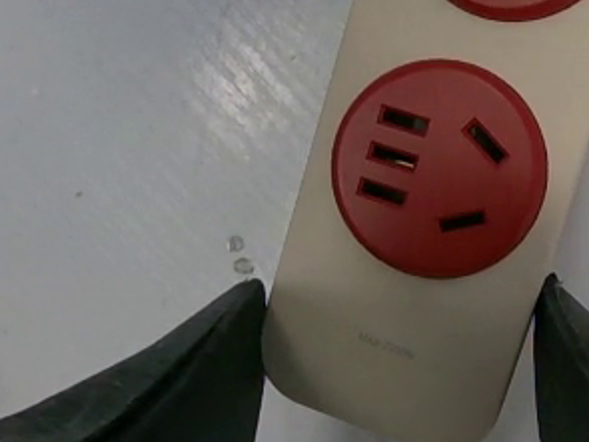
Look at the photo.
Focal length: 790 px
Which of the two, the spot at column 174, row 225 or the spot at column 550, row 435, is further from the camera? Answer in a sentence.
For the spot at column 174, row 225 versus the spot at column 550, row 435, the deeper object is the spot at column 174, row 225.
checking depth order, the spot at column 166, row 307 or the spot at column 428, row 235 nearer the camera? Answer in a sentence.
Between the spot at column 166, row 307 and the spot at column 428, row 235, the one more in the foreground is the spot at column 428, row 235.
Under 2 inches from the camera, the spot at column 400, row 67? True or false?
false
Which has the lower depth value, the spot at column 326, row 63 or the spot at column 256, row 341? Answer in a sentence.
When the spot at column 326, row 63 and the spot at column 256, row 341 are compared by distance to the camera, the closer is the spot at column 256, row 341.
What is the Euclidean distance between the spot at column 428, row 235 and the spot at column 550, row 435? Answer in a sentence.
The distance of the spot at column 428, row 235 from the spot at column 550, row 435 is about 1.5 inches.
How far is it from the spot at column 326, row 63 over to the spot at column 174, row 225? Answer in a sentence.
distance from the spot at column 326, row 63 to the spot at column 174, row 225 is roughly 2.0 inches
